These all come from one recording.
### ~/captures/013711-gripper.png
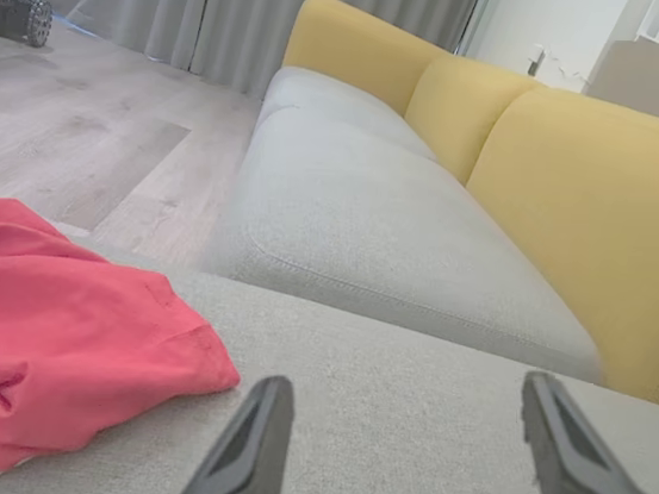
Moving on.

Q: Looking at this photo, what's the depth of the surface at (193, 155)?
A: 2.05 m
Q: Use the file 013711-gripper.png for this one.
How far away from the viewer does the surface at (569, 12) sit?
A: 2.11 m
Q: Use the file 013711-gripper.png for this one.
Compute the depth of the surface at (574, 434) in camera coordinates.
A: 0.08 m
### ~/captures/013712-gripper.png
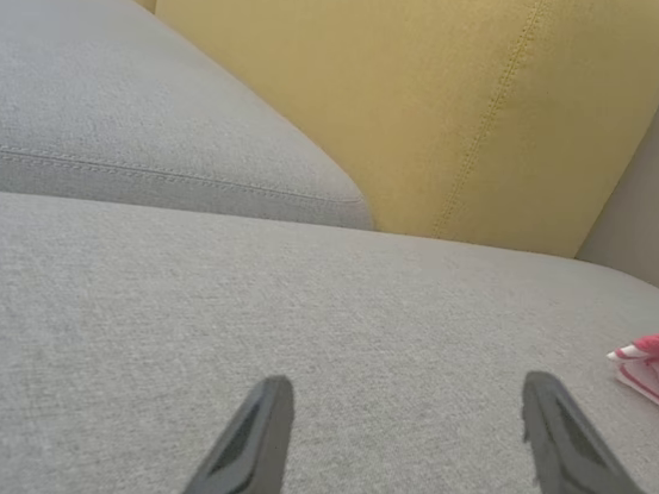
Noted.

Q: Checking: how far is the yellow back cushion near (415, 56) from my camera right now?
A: 0.68 m
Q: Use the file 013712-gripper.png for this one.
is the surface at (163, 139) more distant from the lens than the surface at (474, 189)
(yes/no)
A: No
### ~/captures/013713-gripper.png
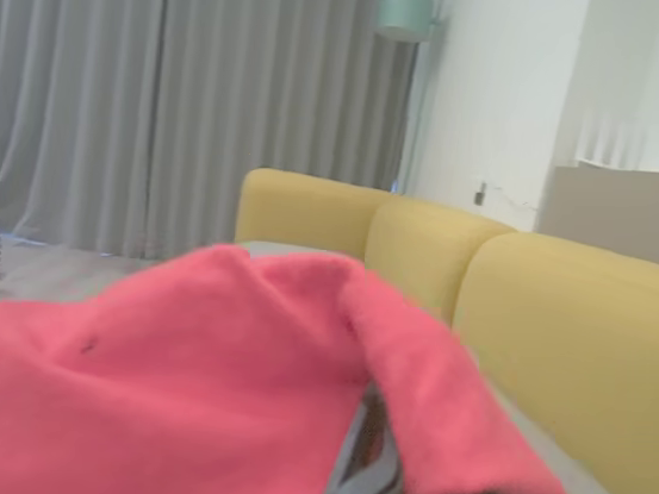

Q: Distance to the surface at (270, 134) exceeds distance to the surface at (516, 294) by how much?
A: 2.09 m
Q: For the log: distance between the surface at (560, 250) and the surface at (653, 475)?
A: 0.58 m
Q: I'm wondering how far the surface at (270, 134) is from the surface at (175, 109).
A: 0.50 m
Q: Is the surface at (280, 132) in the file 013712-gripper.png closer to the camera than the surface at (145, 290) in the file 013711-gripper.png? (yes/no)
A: No
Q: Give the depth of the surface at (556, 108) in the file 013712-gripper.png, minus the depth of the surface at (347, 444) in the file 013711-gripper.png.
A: 0.30 m
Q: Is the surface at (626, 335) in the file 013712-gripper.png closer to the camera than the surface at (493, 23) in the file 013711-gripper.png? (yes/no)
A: Yes
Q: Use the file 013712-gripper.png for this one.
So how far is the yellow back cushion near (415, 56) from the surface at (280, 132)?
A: 0.18 m
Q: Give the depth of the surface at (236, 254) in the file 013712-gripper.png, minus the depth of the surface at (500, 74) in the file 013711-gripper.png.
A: -1.49 m
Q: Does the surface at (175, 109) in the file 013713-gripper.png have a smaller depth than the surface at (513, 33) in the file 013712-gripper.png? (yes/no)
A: No
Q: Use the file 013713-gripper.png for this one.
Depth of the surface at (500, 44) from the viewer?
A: 2.40 m
